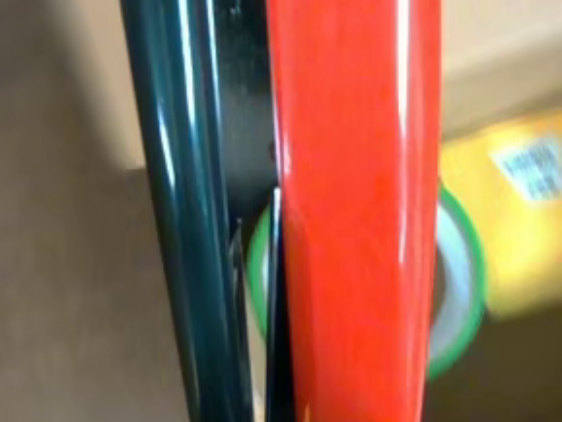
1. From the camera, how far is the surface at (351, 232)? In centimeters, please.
6.1 cm.
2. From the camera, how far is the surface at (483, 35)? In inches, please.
7.7 in.
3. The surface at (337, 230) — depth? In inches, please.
2.4 in.
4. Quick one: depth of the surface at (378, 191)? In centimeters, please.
6.0 cm.
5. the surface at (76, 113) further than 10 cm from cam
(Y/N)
Y.
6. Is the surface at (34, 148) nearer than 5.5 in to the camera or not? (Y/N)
N.
